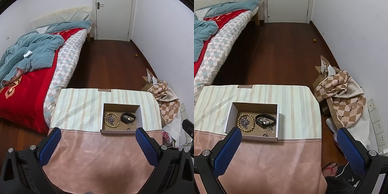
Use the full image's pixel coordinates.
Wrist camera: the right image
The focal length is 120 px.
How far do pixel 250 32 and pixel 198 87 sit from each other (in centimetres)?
165.6

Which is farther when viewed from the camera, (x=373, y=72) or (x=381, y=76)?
(x=373, y=72)

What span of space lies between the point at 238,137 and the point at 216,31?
111.2 cm

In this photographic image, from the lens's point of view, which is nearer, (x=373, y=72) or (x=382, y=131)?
(x=382, y=131)

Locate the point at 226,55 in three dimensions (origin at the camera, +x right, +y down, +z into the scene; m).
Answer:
(-0.472, -0.306, 0.712)

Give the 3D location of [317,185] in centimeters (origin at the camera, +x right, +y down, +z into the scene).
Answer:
(9.5, 31.4, 31.5)

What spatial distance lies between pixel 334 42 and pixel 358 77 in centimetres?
63.0

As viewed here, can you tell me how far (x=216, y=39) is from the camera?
0.709 meters

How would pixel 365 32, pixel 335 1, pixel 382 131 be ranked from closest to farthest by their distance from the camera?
pixel 382 131, pixel 365 32, pixel 335 1

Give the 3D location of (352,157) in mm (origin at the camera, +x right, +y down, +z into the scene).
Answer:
(52, 51, 77)

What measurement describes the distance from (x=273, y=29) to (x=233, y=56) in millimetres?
923

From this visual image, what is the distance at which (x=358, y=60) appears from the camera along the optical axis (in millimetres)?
842

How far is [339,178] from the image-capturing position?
0.636 metres

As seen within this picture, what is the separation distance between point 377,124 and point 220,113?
949 millimetres

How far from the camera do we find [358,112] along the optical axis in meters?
0.700

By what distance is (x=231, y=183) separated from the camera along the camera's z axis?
286mm

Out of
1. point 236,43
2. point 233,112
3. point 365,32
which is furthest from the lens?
point 236,43

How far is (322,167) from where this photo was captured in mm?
721

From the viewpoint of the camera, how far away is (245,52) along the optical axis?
53.98 inches

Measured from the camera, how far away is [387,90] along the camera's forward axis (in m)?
0.543

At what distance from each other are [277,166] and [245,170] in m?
0.121

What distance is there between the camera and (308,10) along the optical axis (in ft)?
5.884

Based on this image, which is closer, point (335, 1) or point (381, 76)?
point (381, 76)
